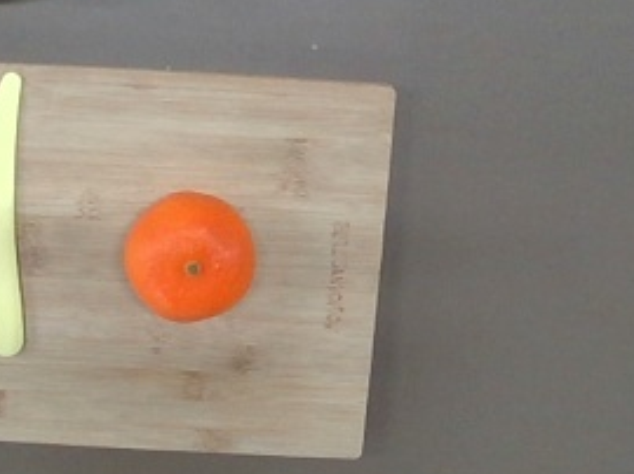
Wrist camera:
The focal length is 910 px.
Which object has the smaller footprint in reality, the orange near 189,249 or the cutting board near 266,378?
the orange

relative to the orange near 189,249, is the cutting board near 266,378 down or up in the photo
down

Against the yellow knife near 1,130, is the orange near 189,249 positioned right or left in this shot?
right

